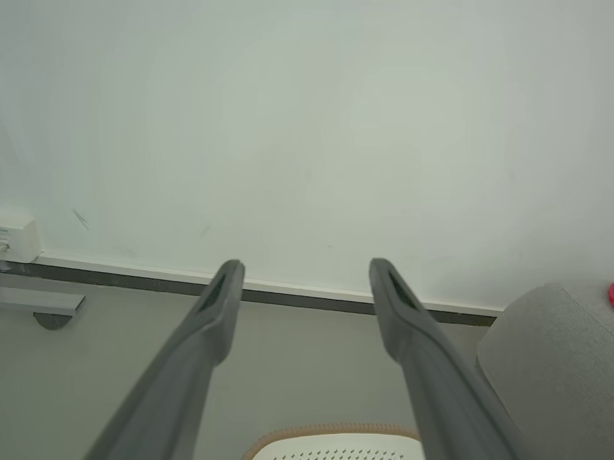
Prompt: Ranking the spot at pixel (497, 236) and the spot at pixel (180, 55) by distance from the camera, which comes out farther?
Response: The spot at pixel (497, 236).

Prompt: Of the spot at pixel (70, 316) and the seat at (567, 370), is the latter farther from the camera? (Y/N)
Response: N.

Prompt: Which is closer to the camera if you compare the spot at pixel (358, 315) and the spot at pixel (88, 301)?
Response: The spot at pixel (88, 301).

